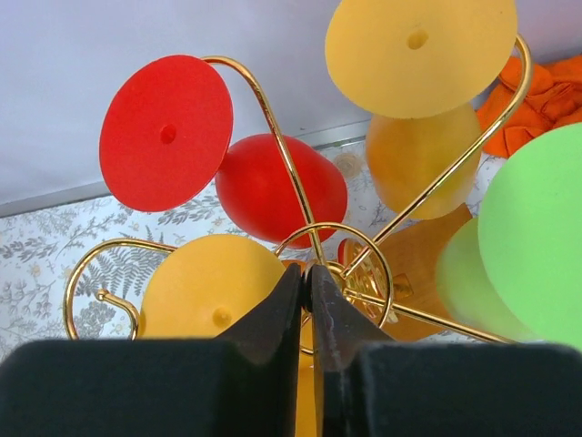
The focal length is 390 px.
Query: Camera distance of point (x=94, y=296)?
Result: Somewhere near 57.2 cm.
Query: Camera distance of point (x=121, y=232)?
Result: Somewhere near 58.8 cm.
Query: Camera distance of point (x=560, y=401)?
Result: Somewhere near 2.9 cm.
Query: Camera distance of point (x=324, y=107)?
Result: Somewhere near 50.3 cm.
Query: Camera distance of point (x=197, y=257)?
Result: Somewhere near 16.9 cm.
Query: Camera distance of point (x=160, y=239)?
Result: Somewhere near 56.9 cm.
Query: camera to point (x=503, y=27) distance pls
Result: Estimated at 15.5 cm.
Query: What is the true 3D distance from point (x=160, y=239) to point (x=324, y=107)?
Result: Straight line: 29.3 cm.
